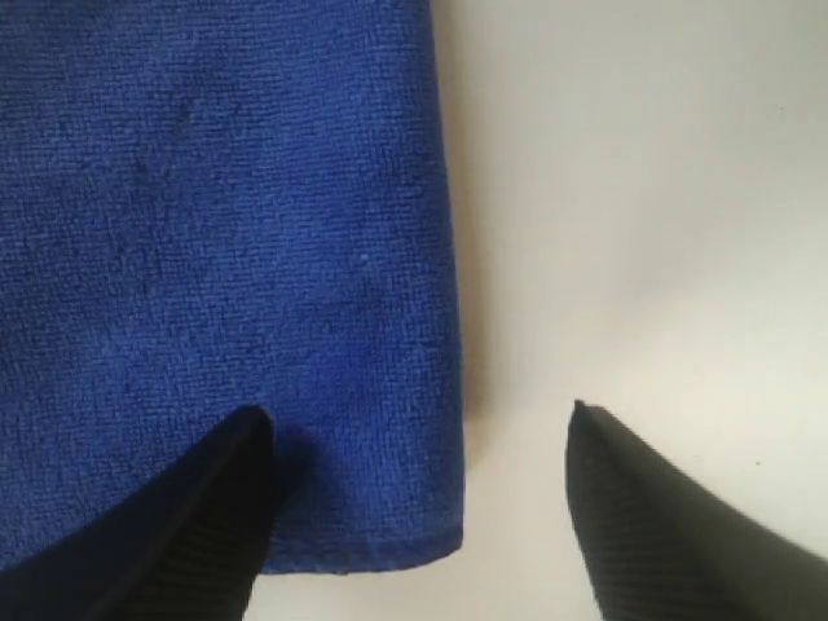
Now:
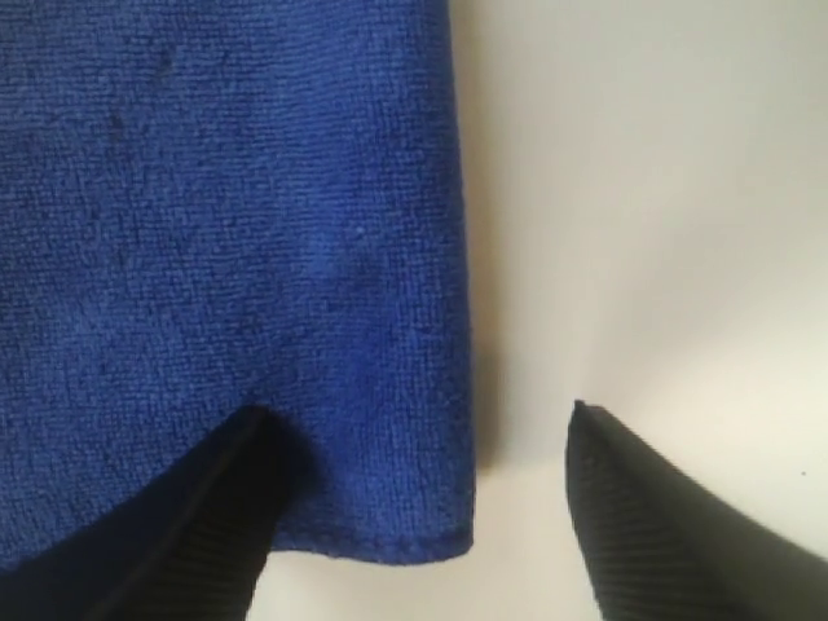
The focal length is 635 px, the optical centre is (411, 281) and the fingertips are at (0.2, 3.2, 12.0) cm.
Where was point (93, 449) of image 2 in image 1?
[118, 462]
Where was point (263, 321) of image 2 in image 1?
[270, 342]
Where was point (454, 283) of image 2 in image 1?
[451, 301]
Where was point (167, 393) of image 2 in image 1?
[185, 408]
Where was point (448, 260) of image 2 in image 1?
[445, 281]
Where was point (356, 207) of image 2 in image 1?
[360, 237]
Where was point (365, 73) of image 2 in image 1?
[368, 120]
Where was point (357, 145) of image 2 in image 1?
[362, 182]
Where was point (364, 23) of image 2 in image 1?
[366, 78]
